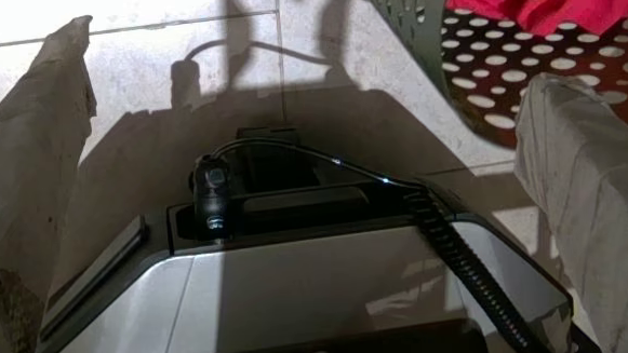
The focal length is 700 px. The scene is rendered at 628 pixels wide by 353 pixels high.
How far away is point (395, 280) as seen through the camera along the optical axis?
1.881ft

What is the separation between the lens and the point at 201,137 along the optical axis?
0.758 metres

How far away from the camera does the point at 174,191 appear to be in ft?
2.536

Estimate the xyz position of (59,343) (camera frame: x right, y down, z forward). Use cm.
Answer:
(-19.4, 12.7, 52.8)

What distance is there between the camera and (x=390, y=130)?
819 mm

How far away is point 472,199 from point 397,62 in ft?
0.671

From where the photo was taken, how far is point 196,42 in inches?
28.24

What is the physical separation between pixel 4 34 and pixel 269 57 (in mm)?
271

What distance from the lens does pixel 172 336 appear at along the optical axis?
53.9 centimetres

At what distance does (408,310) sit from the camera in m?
0.590

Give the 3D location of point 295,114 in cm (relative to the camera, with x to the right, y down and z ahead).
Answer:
(-2.3, -6.9, 77.9)

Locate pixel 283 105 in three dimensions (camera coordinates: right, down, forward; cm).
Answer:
(-3.6, -7.9, 77.0)

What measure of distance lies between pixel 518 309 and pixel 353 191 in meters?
0.177

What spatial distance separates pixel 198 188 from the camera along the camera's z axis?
1.788 feet

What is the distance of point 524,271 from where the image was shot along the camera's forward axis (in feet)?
2.011

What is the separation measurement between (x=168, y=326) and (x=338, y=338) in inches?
5.42

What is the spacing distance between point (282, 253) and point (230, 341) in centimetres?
8.4

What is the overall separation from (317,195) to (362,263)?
6.3 cm
